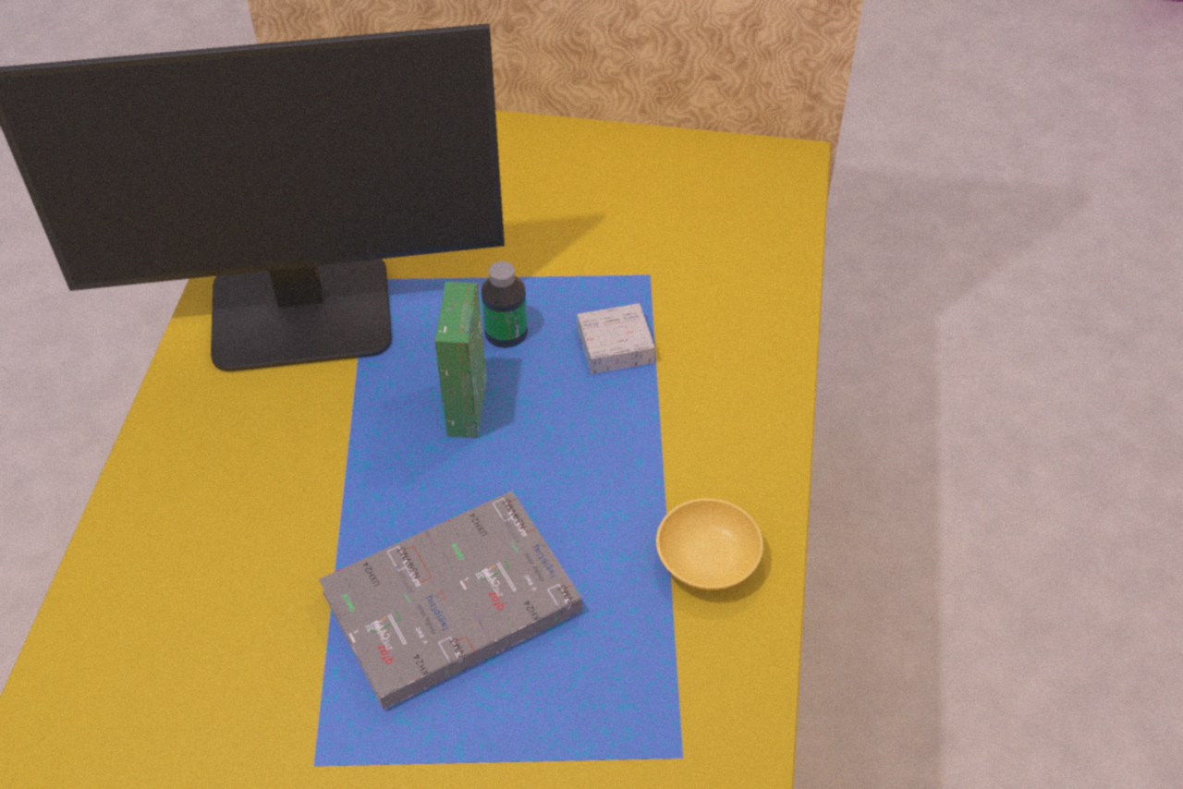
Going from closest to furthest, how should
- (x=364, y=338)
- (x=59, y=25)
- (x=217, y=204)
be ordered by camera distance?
(x=217, y=204), (x=364, y=338), (x=59, y=25)

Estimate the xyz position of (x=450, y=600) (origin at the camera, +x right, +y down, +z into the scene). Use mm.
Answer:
(-148, 216, 1468)

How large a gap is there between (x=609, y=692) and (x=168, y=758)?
1.452 feet

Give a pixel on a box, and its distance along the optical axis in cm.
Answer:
(461, 358), 152.6 cm

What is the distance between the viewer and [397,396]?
1.676 meters

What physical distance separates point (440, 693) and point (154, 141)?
66.6 centimetres

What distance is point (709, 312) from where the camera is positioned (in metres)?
1.762

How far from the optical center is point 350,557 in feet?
5.031

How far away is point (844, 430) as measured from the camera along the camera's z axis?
246.7 cm

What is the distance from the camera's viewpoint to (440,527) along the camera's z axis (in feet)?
5.006

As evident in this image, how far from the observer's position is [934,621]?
2227 mm

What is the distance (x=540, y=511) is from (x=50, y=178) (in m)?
0.650

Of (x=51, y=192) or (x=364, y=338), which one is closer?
(x=51, y=192)

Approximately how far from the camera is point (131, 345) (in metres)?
2.594

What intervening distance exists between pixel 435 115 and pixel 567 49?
16.66 inches

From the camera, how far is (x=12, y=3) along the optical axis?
3.258 meters

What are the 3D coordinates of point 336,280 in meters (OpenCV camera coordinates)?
(-0.324, -0.145, 1.783)

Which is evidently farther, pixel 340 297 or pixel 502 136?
pixel 502 136
